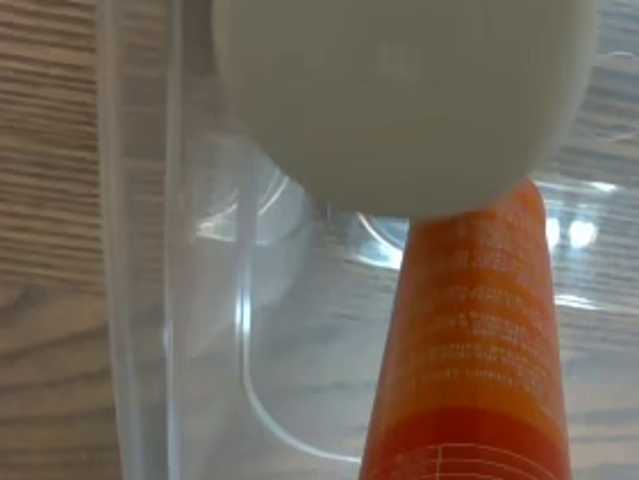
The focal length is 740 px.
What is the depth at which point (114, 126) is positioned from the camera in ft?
0.614

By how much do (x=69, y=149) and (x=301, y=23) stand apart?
0.477 feet

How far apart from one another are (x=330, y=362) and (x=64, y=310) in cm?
7.2

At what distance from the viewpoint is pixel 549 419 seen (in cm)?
8.8

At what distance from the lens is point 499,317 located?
100 millimetres

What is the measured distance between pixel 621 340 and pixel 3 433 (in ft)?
0.601

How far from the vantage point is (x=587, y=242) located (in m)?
0.181

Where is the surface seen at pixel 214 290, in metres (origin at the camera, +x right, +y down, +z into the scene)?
(-0.027, 0.013, 0.203)

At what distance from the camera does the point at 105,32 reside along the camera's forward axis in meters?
0.178

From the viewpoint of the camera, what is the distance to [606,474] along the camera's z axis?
21.3cm

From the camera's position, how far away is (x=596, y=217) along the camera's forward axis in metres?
0.178

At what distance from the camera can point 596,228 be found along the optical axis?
0.179 metres

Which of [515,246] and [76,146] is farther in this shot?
[76,146]

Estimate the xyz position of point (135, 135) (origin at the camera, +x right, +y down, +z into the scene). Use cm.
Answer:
(-4.2, -2.4, 18.7)

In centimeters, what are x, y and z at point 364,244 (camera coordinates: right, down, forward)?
(1.2, 0.1, 19.0)

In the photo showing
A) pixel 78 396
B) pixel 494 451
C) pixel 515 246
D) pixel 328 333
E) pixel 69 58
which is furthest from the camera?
pixel 78 396

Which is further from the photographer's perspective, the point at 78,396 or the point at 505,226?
the point at 78,396

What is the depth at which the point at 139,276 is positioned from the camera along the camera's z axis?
204 mm

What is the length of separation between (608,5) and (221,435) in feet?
0.518

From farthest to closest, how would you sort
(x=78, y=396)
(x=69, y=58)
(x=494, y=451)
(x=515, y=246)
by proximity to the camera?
1. (x=78, y=396)
2. (x=69, y=58)
3. (x=515, y=246)
4. (x=494, y=451)

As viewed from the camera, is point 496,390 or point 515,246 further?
point 515,246

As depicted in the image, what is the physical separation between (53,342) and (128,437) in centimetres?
3.6

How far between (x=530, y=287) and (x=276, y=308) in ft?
0.335
